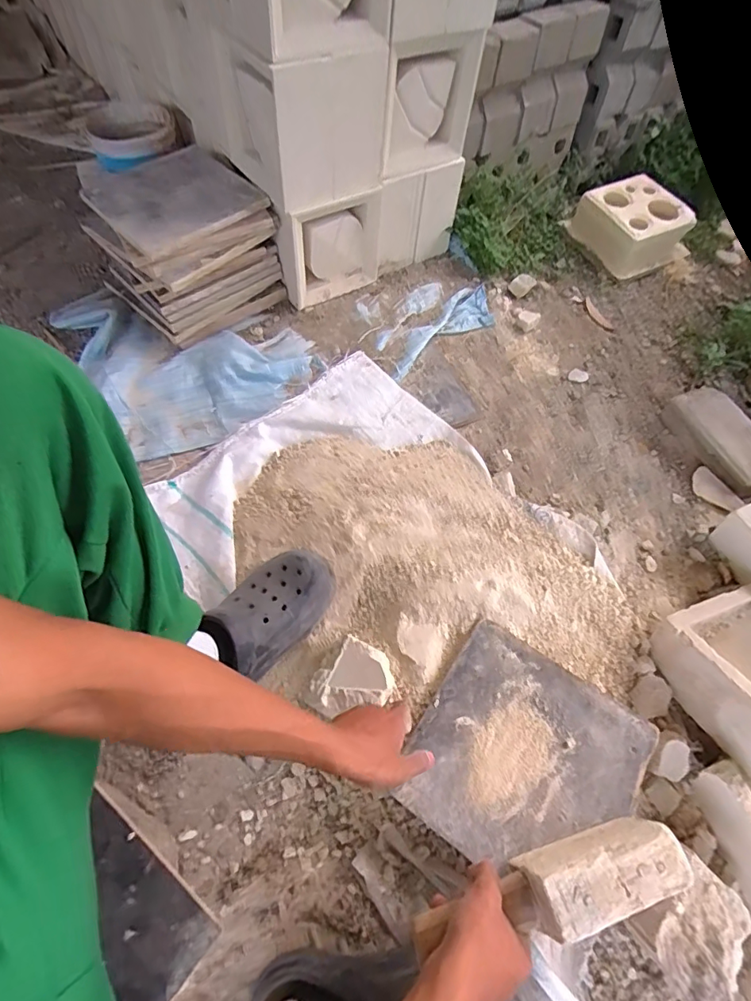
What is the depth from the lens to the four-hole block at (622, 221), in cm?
120.5
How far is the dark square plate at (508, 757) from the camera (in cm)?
56.5
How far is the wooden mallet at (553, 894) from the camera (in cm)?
45.0
